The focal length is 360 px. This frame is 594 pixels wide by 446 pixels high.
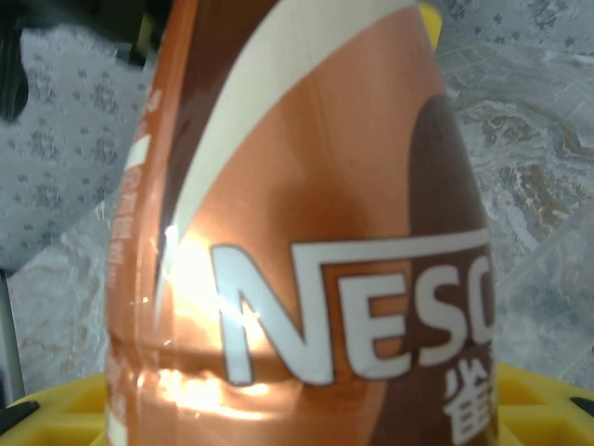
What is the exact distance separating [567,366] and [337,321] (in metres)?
0.276

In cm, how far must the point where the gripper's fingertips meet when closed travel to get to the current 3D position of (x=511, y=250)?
27.7

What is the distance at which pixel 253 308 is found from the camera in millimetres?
51

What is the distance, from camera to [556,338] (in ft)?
0.841

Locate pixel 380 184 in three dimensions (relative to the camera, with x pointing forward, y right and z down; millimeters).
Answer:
(56, 13, -6)

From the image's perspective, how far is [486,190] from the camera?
1.134 ft

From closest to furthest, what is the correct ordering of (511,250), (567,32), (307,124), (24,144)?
1. (307,124)
2. (511,250)
3. (567,32)
4. (24,144)

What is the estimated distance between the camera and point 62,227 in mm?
626

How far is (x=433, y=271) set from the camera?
56mm

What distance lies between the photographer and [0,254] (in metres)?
0.584

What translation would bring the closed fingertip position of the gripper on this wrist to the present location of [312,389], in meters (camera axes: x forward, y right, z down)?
(-0.043, 0.001, -0.012)

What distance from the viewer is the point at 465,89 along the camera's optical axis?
17.12 inches

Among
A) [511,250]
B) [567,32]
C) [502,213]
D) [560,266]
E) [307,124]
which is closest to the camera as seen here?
[307,124]

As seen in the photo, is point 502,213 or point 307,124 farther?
point 502,213

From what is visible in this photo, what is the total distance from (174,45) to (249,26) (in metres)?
0.013

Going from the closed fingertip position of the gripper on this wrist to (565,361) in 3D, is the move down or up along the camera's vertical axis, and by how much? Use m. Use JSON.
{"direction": "down", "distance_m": 0.060}

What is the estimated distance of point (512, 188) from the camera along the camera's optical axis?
1.106 feet

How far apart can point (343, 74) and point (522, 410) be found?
6.1 centimetres

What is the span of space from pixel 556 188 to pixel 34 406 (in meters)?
0.385

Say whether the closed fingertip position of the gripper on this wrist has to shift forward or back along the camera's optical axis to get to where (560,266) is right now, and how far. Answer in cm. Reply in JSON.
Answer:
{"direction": "forward", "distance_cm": 19.0}

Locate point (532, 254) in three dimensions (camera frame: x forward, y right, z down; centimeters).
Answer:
(29.6, 19.3, 2.5)

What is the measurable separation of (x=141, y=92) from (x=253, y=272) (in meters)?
0.650

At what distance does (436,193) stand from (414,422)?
34 mm

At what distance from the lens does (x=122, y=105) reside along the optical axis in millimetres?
594

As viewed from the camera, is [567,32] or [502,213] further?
[567,32]

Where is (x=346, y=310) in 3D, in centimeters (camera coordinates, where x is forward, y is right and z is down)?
(5.2, 0.7, 1.3)

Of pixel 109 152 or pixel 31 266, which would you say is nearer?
pixel 31 266
